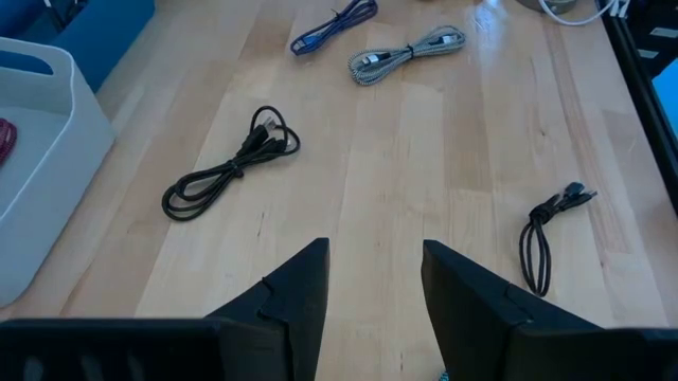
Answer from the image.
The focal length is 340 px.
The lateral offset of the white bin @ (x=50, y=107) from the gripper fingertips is 28.6 cm left.
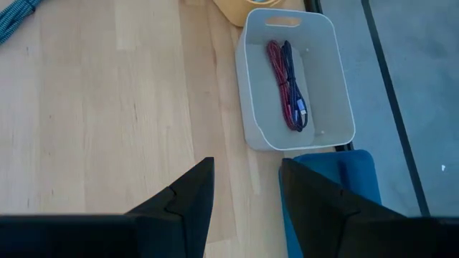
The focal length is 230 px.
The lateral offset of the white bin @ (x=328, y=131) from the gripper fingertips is 14.5 cm right.
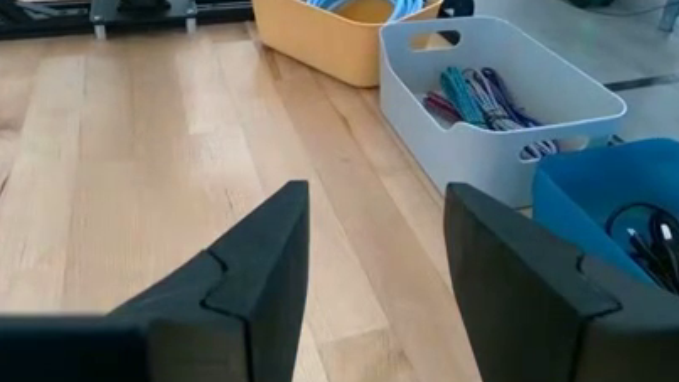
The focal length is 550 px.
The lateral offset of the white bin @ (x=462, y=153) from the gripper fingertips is 8.0 cm right.
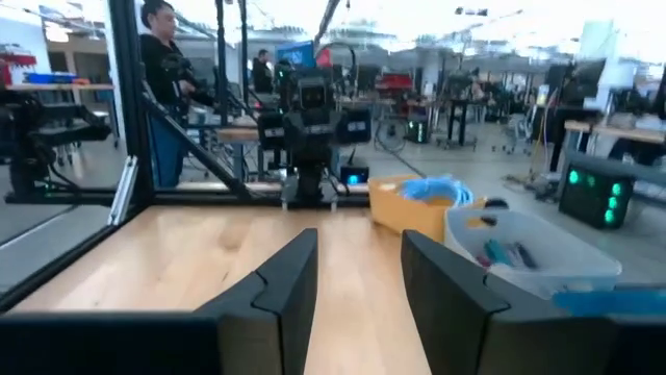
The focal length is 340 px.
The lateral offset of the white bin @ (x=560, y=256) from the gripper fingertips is 28.9 cm right.
